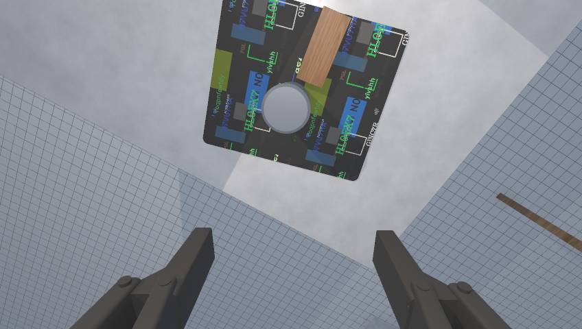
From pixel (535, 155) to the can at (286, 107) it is 1.66 meters.
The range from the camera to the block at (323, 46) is 0.41 meters.
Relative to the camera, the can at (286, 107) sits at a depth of 0.35 meters.
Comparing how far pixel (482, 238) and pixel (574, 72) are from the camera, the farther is pixel (482, 238).
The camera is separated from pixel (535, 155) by 1.39 meters.
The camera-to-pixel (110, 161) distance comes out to 1.54 meters.
